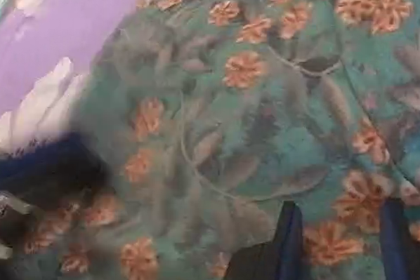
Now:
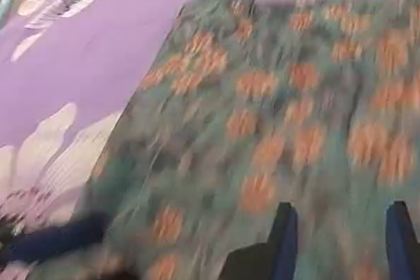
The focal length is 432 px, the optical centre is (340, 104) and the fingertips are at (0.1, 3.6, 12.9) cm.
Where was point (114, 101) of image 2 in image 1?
[104, 35]
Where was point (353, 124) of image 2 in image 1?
out of view
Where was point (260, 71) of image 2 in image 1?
out of view
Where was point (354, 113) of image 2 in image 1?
out of view
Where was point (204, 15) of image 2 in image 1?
out of view
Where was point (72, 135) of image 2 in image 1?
[67, 83]
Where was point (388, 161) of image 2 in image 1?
[381, 19]
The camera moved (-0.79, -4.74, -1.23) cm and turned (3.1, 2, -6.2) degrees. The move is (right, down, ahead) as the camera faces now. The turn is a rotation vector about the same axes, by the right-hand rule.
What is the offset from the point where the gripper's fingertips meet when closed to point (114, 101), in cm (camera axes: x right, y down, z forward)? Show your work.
In image 1: (104, 35)
Lens distortion: too large to triangulate
Depth by eye ≈ 30.3 cm
Right of the camera ≈ -17.6 cm
Down from the camera ≈ -0.2 cm
From the fingertips = (right, down, depth) - fingertips = (-17.6, -0.2, 30.3) - (0.1, 3.6, 12.9) = (-17.7, -3.8, 17.4) cm
Is that point where the fingertips would close? no
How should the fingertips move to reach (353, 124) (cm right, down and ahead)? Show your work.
In image 1: out of view, so can't triangulate
Depth by eye ≈ 19.7 cm
Right of the camera = (x - centre x) · depth / focal length = (353 - 340) · 19.7 / 432 = 0.6 cm
Down from the camera = (y - centre y) · depth / focal length = (124 - 104) · 19.7 / 432 = 0.9 cm
From the fingertips = (right, down, depth) - fingertips = (0.6, 0.9, 19.7) - (0.1, 3.6, 12.9) = (0.5, -2.7, 6.8) cm
Is that point where the fingertips would close? no
